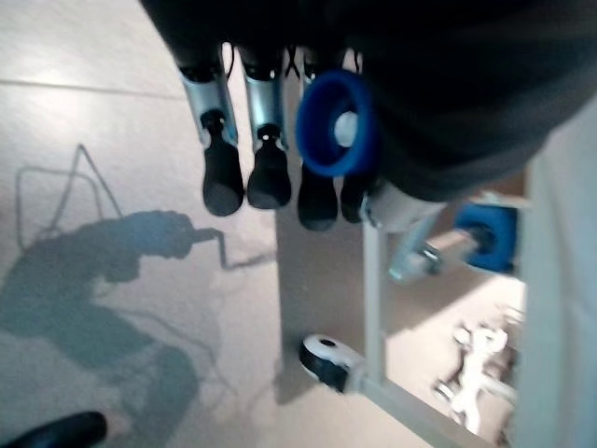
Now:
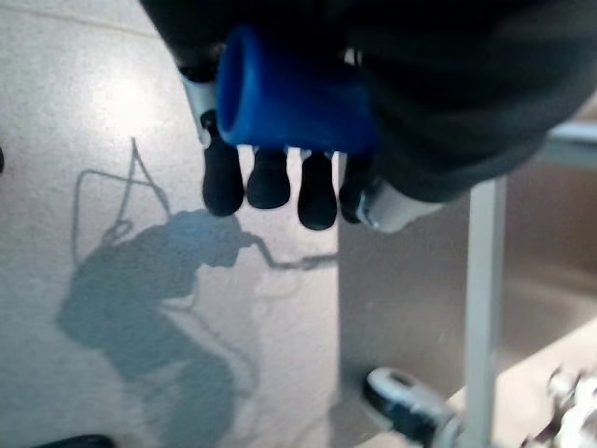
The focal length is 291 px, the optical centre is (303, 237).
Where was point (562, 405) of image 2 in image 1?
[463, 352]
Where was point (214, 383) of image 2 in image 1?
[180, 361]
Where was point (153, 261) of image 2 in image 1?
[122, 271]
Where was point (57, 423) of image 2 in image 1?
[54, 405]
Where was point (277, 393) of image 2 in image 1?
[233, 364]
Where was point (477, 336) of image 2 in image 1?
[372, 306]
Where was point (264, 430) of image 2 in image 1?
[224, 394]
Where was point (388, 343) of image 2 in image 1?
[321, 316]
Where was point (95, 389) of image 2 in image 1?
[83, 376]
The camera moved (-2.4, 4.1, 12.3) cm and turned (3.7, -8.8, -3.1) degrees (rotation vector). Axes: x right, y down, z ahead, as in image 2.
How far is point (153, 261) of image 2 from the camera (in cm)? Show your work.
Match in image 1: (122, 271)
Lens distortion: small
With the camera's turn undone = (122, 271) rotated by (-3.7, 8.8, 3.1) degrees = (176, 279)
Disparity in x = 176 − 153 = 23 px
Pixels from centre = 176 − 303 = -127 px
Depth = (focal length × move right − pixels from centre × move ahead) ÷ disparity = (291 × (-2.4) − (-127) × 12.3) ÷ 23 = (-698.4 − (-1562.1)) ÷ 23 = 863.7 ÷ 23 = 37.6 cm
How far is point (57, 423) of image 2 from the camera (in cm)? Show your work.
Match in image 1: (54, 405)
Lens distortion: small
With the camera's turn undone = (54, 405) rotated by (-3.7, 8.8, 3.1) degrees = (108, 399)
Disparity in x = 108 − 57 = 51 px
Pixels from centre = 108 − 303 = -195 px
Depth = (focal length × move right − pixels from centre × move ahead) ÷ disparity = (291 × (-2.4) − (-195) × 12.3) ÷ 51 = (-698.4 − (-2398.5)) ÷ 51 = 1700.1 ÷ 51 = 33.3 cm
